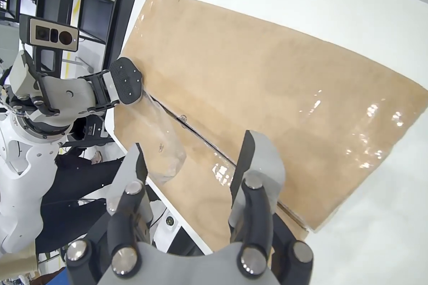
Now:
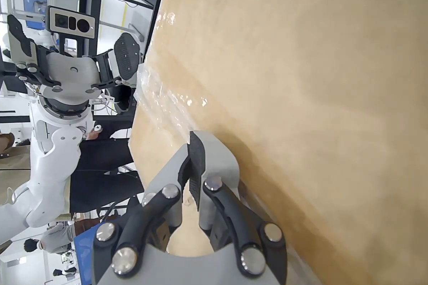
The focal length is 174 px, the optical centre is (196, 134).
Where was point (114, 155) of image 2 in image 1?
[80, 182]
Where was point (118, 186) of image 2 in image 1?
[86, 216]
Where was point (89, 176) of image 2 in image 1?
[53, 209]
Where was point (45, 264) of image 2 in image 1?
out of view
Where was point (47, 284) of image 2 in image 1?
out of view
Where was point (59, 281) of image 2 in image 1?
out of view
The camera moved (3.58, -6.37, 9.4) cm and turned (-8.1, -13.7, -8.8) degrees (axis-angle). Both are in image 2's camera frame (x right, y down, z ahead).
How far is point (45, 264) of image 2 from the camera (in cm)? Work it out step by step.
Same point in image 1: out of view, so can't triangulate
Depth by eye ~ 369.7 cm
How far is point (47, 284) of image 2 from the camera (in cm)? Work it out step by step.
Same point in image 1: out of view, so can't triangulate
Depth by eye ~ 362.8 cm
